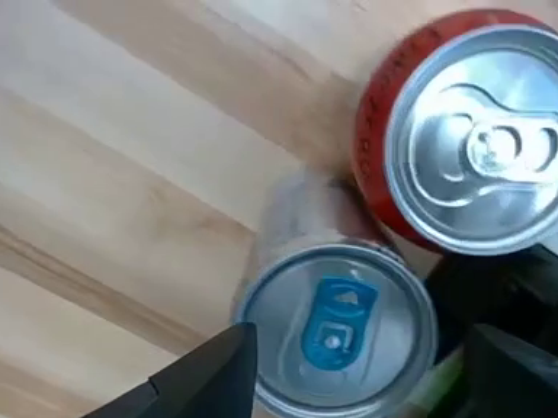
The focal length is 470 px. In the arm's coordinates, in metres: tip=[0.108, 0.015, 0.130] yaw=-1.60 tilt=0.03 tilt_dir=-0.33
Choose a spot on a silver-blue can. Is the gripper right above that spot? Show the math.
Silver-blue can: at (336, 334)
Where the gripper would land: (359, 324)
Gap right in the picture ≈ -0.006 m
Gap up in the picture ≈ -0.003 m
Picture right, in the arm's axes = (cos(yaw), sin(yaw)) = (cos(-1.60), sin(-1.60)) = (-0.029, -1.000)
Picture up, in the arm's axes = (-sin(yaw), cos(yaw)) = (1.000, -0.029)
Move = gap right · picture right + gap up · picture up = -0.006 · (-0.029, -1.000) + (-0.003) · (1.000, -0.029) = (-0.003, 0.006) m
Target = tip + move = (0.108, 0.015) + (-0.003, 0.006) = (0.105, 0.021) m
Distance to move = √((-0.003)² + 0.006²) = 0.007 m
Lined up (within 0.02 m)? 0.007 < 0.02, so yes
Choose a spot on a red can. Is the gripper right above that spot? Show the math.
Red can: at (484, 132)
Where the gripper would land: (359, 324)
Gap right in the picture ≈ 0.030 m
Gap up in the picture ≈ 0.046 m
Picture right, in the arm's axes = (cos(yaw), sin(yaw)) = (cos(-1.60), sin(-1.60)) = (-0.029, -1.000)
Picture up, in the arm's axes = (-sin(yaw), cos(yaw)) = (1.000, -0.029)
Move = gap right · picture right + gap up · picture up = 0.030 · (-0.029, -1.000) + 0.046 · (1.000, -0.029) = (0.045, -0.031) m
Target = tip + move = (0.108, 0.015) + (0.045, -0.031) = (0.153, -0.016) m
Distance to move = √(0.045² + (-0.031)²) = 0.055 m
Lined up (within 0.02 m)? 0.055 ≥ 0.02, so no
